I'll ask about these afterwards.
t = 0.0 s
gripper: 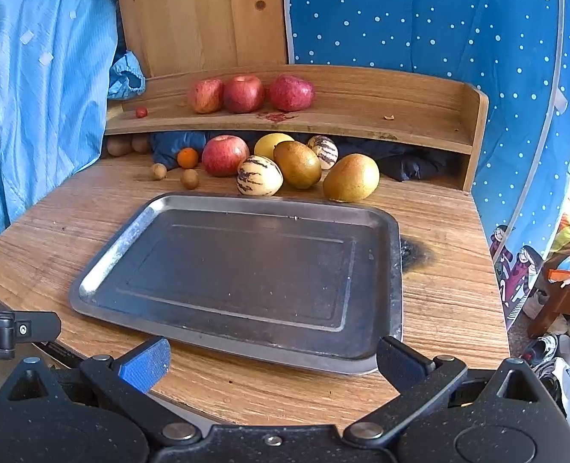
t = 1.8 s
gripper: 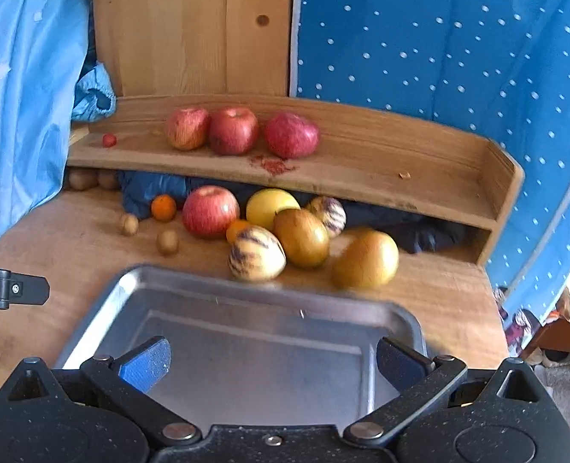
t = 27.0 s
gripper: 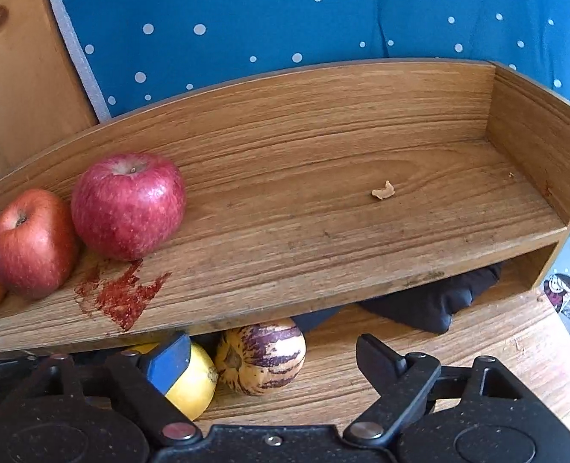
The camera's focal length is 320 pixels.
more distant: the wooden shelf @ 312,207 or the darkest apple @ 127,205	the wooden shelf
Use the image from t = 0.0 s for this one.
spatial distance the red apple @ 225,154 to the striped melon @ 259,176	0.091 m
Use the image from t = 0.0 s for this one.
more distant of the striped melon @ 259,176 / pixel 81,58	pixel 81,58
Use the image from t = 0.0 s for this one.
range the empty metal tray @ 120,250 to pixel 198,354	0.176 m
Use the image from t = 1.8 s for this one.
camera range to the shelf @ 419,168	0.414 m
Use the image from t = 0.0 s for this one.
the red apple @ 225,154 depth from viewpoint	0.430 m
